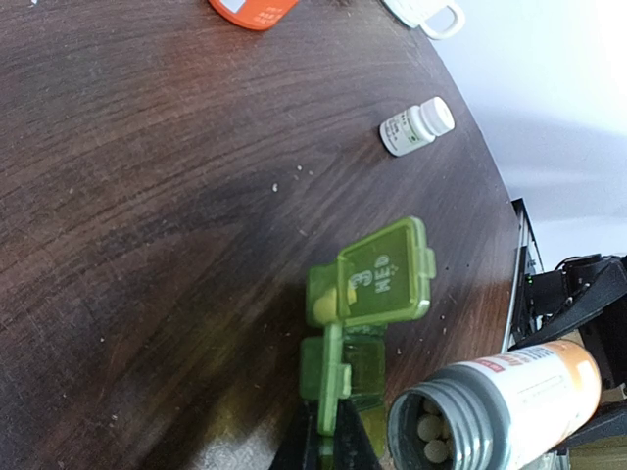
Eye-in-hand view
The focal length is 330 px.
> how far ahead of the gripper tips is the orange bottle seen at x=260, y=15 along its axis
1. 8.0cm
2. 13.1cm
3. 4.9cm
2.
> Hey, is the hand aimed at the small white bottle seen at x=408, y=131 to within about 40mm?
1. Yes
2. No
2.
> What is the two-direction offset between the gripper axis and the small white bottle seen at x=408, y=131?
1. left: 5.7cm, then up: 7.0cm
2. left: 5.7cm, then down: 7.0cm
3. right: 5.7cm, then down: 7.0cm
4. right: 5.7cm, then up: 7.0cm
4.
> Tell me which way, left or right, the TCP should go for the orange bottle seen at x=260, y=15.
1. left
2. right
1.
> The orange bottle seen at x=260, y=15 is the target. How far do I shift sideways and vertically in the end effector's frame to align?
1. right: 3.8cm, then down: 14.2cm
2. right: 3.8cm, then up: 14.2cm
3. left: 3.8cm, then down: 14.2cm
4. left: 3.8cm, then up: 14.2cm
4.
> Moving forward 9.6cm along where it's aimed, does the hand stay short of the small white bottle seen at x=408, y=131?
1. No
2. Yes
2.
